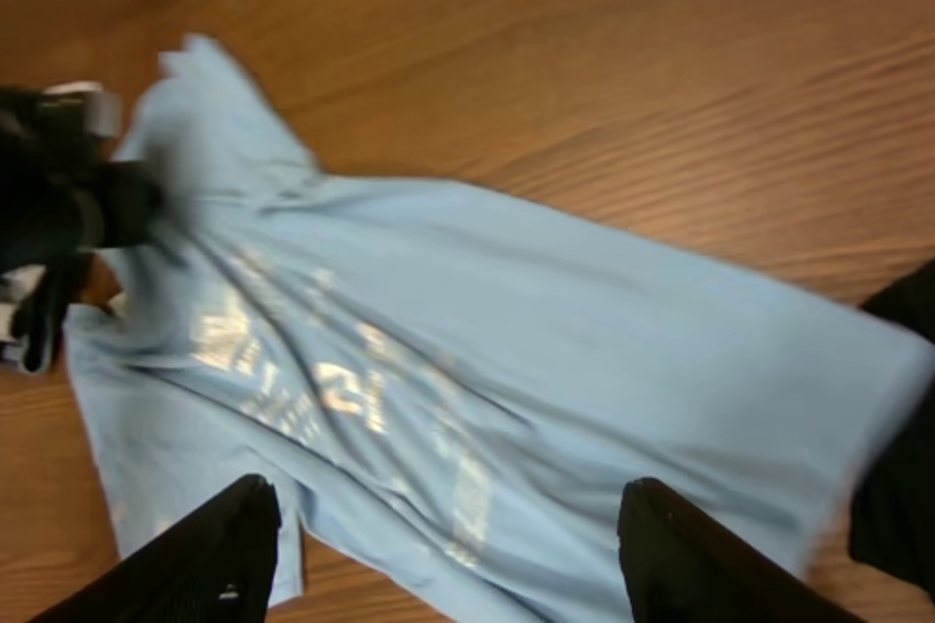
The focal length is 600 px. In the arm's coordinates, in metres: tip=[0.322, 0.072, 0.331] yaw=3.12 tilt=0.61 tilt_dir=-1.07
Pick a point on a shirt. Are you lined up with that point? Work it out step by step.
Shirt: pixel (507, 328)
Where the gripper would land if it went straight down: (608, 382)
Gap right in the image ≈ -0.073 m
Gap up in the image ≈ 0.038 m
Image right, in the arm's axes = (cos(yaw), sin(yaw)) = (cos(3.12), sin(3.12)) = (-1.000, 0.022)
Image up, in the arm's axes = (-sin(yaw), cos(yaw)) = (-0.022, -1.000)
Move = gap right × image right + gap up × image up = -0.073 × (-1.000, 0.022) + 0.038 × (-0.022, -1.000) = (0.072, -0.040) m
New position = tip + move = (0.322, 0.072) + (0.072, -0.040) = (0.394, 0.032) m
Distance to move = √(0.072² + (-0.040)²) = 0.082 m
Lined up (within 0.02 m)? 0.082 ≥ 0.02, so no
